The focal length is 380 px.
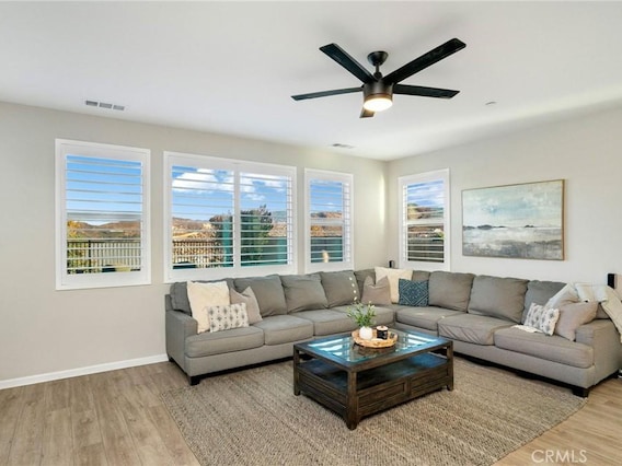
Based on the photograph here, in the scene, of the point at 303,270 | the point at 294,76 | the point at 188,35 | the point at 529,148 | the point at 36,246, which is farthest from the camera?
the point at 303,270

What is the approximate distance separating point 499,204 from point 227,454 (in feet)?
14.2

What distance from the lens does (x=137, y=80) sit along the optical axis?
315 cm

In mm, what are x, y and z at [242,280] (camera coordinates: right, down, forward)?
(-849, 589, 4660)

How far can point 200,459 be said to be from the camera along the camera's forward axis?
2.42 meters

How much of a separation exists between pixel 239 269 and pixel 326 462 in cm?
295

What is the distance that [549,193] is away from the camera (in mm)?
4555

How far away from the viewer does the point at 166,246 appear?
444cm

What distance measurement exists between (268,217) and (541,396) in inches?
142

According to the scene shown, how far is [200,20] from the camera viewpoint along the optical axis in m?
2.30

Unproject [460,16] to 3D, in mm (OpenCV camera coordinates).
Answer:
(898, -1303, 2321)

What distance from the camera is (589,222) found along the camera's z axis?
4.25m

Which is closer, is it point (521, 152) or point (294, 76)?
point (294, 76)

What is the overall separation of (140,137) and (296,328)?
2819mm

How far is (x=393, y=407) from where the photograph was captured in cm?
314

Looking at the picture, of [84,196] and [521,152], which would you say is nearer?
[84,196]

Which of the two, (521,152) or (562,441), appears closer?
(562,441)

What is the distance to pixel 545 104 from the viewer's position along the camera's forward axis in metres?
3.87

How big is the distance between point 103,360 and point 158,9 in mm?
3540

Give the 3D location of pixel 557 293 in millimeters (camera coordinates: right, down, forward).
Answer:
(2603, 642, 4103)

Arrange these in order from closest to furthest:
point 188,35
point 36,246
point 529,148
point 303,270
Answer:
point 188,35 < point 36,246 < point 529,148 < point 303,270

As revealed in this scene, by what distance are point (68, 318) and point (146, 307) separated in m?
0.77

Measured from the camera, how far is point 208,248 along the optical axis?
15.6ft
